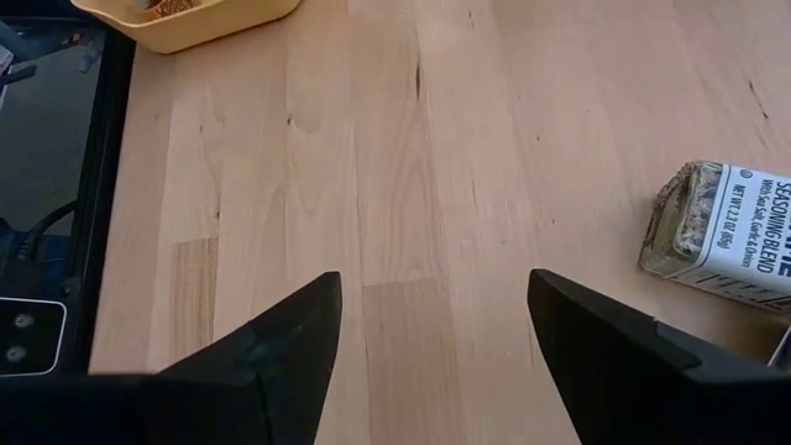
How far must the fingertips go to be at the seasoning tin located at [724, 237]? [inches] A rough figure will do. Format: JSON
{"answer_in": 5}
